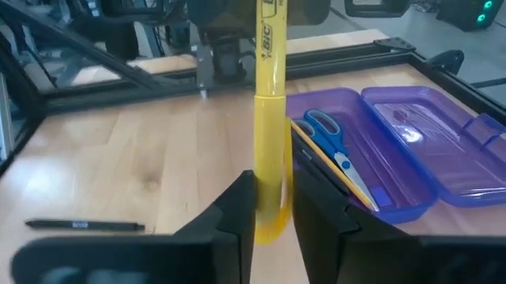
(1) If the image were cropped to keep only x < width / 2, would the part of the supply box located at 380,158 be cut out?
Solution: yes
(2) With columns numbered from the right edge, is the column shift that would bring the supply box located at 380,158 to the centre negative or positive?
Solution: positive
